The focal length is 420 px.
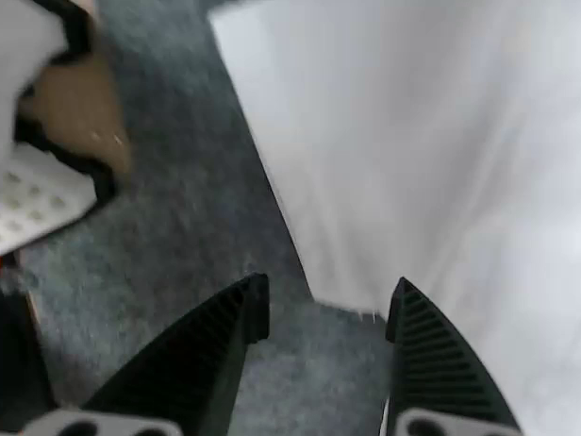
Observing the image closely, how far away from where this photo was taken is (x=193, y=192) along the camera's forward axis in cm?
17.1

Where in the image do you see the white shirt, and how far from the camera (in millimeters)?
(440, 132), 154 millimeters

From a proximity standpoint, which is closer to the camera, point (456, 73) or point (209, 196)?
point (456, 73)

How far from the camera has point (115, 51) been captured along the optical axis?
0.145 meters

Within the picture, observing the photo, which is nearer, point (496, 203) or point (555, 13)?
point (555, 13)

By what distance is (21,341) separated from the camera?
212 mm

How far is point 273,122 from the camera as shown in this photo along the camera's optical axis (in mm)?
155

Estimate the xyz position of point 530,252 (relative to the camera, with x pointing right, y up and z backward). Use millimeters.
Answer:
(99, -14, -175)

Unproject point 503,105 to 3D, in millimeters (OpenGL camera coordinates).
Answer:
(74, 39, -148)

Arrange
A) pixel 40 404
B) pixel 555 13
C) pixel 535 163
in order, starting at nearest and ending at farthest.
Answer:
pixel 555 13
pixel 535 163
pixel 40 404

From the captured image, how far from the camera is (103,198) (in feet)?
0.565

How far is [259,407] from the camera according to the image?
0.229 metres

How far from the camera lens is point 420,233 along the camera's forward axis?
0.174m

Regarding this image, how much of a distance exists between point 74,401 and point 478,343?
214mm

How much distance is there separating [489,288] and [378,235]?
0.185 ft

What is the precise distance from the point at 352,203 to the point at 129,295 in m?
0.111

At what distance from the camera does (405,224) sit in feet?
0.566
